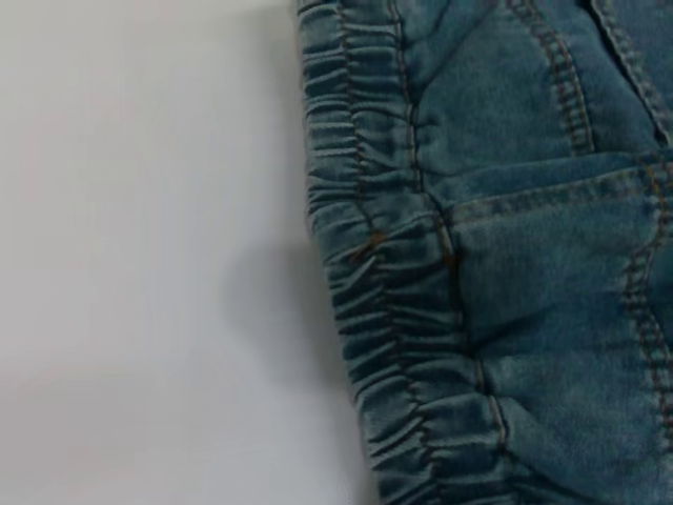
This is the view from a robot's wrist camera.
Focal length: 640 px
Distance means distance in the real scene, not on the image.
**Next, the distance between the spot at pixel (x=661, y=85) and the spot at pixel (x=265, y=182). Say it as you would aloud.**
Sixteen centimetres.

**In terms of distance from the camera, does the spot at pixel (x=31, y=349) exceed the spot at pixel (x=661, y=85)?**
Nope.

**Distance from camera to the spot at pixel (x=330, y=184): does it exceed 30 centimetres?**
Nope.

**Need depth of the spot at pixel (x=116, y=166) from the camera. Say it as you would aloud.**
Twenty-five centimetres.

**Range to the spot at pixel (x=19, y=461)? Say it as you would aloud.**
Twenty centimetres.

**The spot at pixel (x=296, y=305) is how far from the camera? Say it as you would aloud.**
Twenty-three centimetres.

